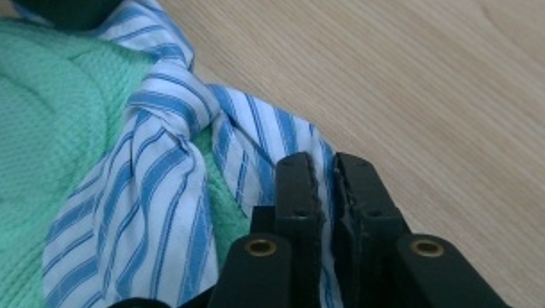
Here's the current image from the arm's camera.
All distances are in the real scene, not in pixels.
Point (54, 190) and point (451, 205) are 0.114 metres apart.
Weighing point (54, 190) against point (390, 13) for camera distance, the nearer is point (54, 190).
Point (435, 233) sits 0.119 metres from the camera.
In camera coordinates, point (358, 58) has a depth of 0.147 metres.
The depth at point (451, 205) is 0.123 metres.
